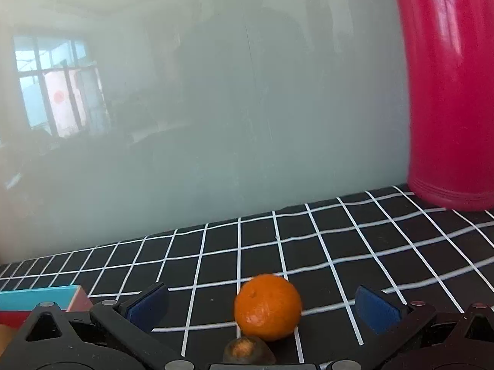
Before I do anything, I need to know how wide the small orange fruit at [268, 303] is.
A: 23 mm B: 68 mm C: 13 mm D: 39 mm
D
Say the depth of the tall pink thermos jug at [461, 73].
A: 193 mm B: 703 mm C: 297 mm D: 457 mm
A
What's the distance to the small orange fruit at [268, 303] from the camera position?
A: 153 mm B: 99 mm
A
